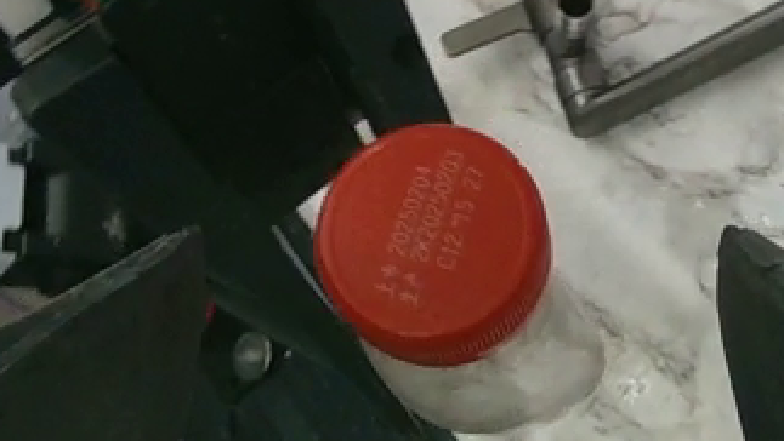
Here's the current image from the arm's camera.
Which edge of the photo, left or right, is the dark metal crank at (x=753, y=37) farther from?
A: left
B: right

A

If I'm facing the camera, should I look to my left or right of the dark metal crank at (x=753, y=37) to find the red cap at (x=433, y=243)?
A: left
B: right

B

